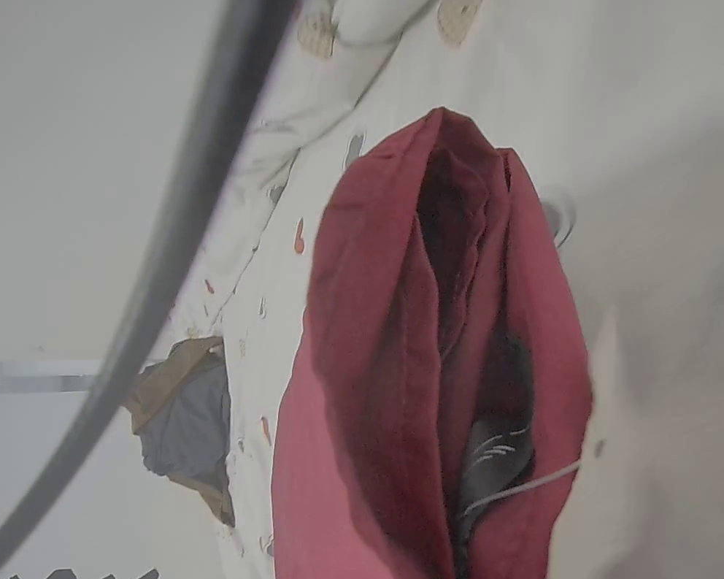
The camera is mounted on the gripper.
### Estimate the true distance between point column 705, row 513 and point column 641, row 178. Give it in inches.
4.8 in

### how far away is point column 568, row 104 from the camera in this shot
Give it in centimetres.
Looks like 14.6 cm.

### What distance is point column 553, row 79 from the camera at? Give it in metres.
About 0.155 m from the camera.

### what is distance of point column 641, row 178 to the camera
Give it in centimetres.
About 11.4 cm from the camera.

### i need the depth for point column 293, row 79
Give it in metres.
It's 0.356 m away.

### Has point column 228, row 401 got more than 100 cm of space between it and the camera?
no

